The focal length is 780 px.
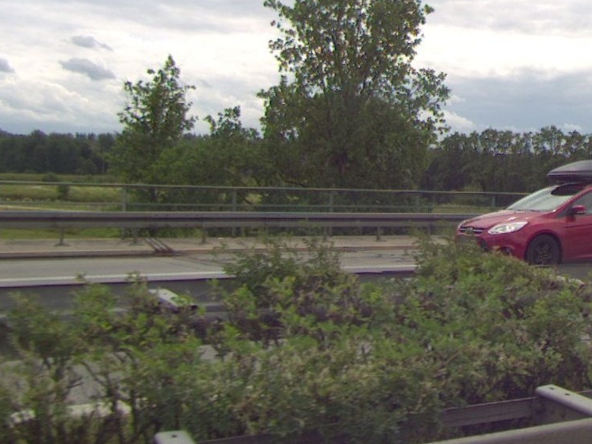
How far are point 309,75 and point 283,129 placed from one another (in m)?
5.82

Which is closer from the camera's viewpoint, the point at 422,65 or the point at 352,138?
the point at 352,138

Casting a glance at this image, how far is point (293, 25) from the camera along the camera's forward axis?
38.0 metres

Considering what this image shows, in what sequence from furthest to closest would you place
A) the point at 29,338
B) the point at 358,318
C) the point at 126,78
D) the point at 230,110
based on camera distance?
the point at 126,78 → the point at 230,110 → the point at 358,318 → the point at 29,338

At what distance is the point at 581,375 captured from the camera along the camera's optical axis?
3.22 m

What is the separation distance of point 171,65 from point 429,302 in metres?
53.3

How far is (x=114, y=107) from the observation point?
55.2 meters

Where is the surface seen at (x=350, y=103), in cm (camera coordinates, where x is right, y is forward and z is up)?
(241, 3475, 507)

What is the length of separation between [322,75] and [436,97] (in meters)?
8.66

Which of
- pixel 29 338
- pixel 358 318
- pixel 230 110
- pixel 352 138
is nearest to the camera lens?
pixel 29 338

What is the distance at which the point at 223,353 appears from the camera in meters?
2.89

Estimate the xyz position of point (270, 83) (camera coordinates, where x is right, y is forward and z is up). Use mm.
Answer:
(-984, 34138, 5711)

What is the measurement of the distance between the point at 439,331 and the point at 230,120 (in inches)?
1342

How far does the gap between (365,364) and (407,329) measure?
455 millimetres

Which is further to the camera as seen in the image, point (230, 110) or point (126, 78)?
point (126, 78)

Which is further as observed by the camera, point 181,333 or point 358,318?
point 358,318

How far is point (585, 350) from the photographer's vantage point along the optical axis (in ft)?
10.3

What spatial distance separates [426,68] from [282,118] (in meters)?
9.25

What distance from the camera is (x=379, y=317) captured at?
129 inches

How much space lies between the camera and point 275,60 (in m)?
37.6

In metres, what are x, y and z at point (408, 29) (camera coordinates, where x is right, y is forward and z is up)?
(5.08, 35.17, 8.45)

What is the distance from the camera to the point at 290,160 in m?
38.6

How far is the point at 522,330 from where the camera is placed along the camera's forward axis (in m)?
3.20
